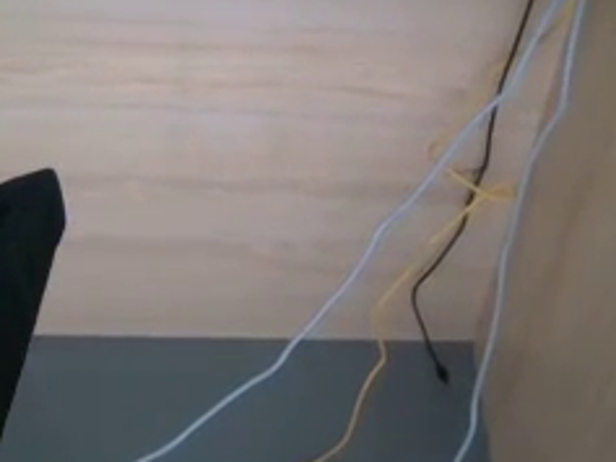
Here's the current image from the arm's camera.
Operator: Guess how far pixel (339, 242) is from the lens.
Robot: 112.2 centimetres
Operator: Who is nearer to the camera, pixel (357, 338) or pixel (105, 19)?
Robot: Pixel (105, 19)
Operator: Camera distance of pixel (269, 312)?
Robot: 122.4 centimetres
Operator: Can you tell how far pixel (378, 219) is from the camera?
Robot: 109.4 centimetres
